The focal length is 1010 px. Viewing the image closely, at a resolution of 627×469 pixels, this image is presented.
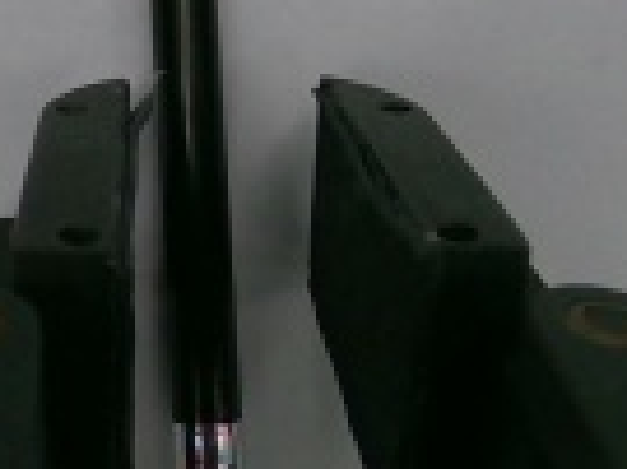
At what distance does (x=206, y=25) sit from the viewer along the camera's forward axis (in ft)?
0.36

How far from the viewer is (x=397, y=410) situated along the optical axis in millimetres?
80

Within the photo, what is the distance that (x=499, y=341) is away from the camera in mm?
76

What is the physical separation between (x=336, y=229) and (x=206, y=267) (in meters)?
0.02

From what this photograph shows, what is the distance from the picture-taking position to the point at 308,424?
117 mm

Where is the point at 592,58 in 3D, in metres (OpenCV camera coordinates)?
(0.031, -0.020, 0.121)

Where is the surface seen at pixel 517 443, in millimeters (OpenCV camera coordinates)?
(14, 14, 76)

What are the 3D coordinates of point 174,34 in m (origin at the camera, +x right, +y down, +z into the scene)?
(-0.015, -0.022, 0.109)

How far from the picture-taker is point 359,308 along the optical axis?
8.6 cm

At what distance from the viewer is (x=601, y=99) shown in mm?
121

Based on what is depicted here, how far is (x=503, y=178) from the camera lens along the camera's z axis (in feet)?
0.39

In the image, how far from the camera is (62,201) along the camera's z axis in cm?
7.3

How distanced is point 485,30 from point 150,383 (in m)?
0.06

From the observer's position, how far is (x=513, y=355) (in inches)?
2.98

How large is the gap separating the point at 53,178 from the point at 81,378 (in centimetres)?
1.5

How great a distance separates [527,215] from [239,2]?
0.04 meters
